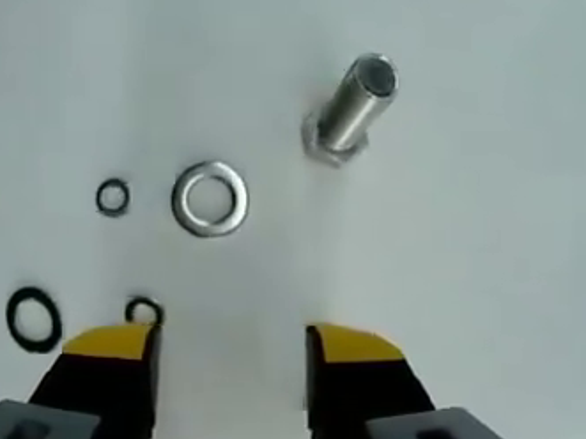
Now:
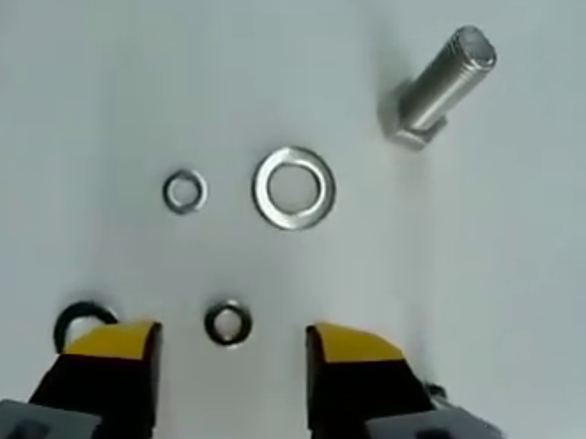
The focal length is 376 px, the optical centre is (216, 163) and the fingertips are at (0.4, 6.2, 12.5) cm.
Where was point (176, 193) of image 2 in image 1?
[107, 199]
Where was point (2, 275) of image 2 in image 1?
out of view
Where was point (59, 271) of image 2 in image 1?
[9, 259]
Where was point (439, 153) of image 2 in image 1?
[359, 170]
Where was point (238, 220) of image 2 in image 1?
[159, 225]
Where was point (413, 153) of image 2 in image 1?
[331, 170]
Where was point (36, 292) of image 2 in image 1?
out of view
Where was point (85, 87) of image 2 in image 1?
[41, 97]
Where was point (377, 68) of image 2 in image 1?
[308, 85]
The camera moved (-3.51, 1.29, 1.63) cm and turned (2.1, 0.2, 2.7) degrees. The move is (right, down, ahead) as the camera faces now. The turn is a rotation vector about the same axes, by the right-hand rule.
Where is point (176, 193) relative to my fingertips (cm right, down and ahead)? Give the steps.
Match in image 1: (107, 199)
Lens distortion: small
Corrected for the turn = (107, 199) rotated by (-2.1, -0.2, -2.7) degrees = (107, 218)
Disparity in x = 107 - 176 = -69 px
Pixels from centre = 107 - 216 = -109 px
Depth = (focal length * move right - pixels from centre * move ahead) / disparity = (376 * (-3.51) - (-109) * 1.63) / (-69) = (-1319.76 - (-177.67)) / (-69) = -1142.09 / (-69) = 16.6 cm
Right of the camera = (x - centre x) * depth / focal length = (176 - 216) * 16.6 / 376 = -1.8 cm
Down from the camera = (y - centre y) * depth / focal length = (193 - 163) * 16.6 / 376 = 1.3 cm
From the fingertips = (right, down, depth) - fingertips = (-1.8, 1.3, 16.6) - (0.4, 6.2, 12.5) = (-2.2, -4.9, 4.1) cm
Is that point where the fingertips would close? no
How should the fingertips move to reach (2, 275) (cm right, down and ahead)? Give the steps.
Match in image 1: out of view, so can't triangulate
Depth ≈ 15.1 cm
Right of the camera ≈ -10.1 cm
Down from the camera ≈ 5.3 cm
From the fingertips = (right, down, depth) - fingertips = (-10.1, 5.3, 15.1) - (0.4, 6.2, 12.5) = (-10.5, -0.9, 2.6) cm
Is that point where the fingertips would close? no
